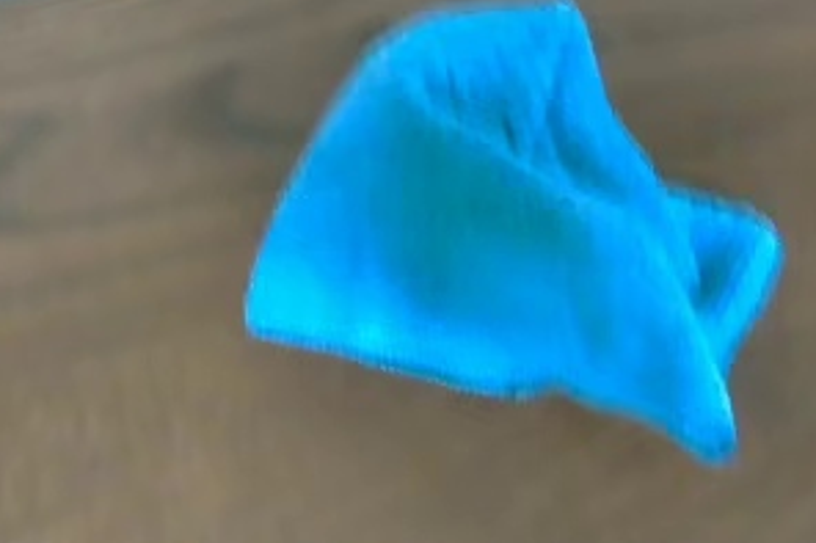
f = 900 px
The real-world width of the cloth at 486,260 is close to 16.3 centimetres.
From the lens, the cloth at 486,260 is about 27.4 centimetres away.
